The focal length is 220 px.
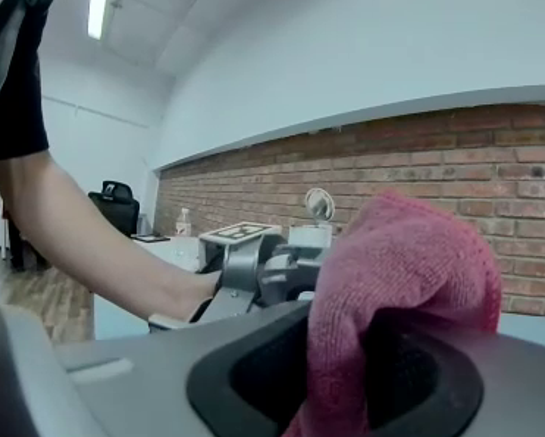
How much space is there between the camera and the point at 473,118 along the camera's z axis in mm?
484

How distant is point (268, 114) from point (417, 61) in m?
0.824

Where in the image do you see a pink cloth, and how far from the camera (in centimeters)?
(390,264), 8.0 centimeters

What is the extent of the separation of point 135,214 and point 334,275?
2238 mm

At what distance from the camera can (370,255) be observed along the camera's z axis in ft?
0.273

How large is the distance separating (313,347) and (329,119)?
36.74 inches

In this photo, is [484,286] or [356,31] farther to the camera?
[356,31]

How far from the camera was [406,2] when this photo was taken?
1.795 feet

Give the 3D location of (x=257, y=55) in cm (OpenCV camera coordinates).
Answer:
(-17.1, -115.9, 139.6)

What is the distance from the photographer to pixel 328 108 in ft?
2.735

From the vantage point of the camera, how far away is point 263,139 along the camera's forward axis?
1269mm

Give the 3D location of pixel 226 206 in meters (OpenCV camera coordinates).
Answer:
(-0.344, -0.085, 1.720)

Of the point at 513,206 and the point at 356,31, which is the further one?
the point at 356,31

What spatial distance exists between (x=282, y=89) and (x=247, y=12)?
159.8 centimetres

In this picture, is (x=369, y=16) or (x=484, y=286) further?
(x=369, y=16)

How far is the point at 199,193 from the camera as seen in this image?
2219 millimetres

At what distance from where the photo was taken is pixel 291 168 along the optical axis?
1180 millimetres

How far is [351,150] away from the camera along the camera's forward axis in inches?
34.64
